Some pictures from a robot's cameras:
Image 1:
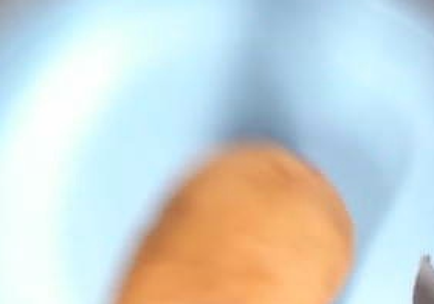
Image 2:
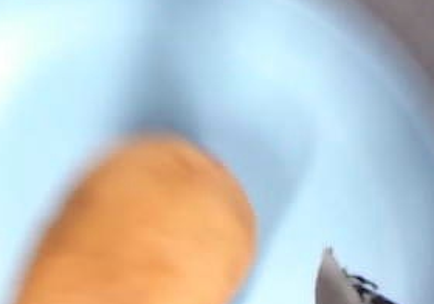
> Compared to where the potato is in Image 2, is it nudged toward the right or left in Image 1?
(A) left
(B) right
(B) right
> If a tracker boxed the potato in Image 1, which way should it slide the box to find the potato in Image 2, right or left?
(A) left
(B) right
(A) left
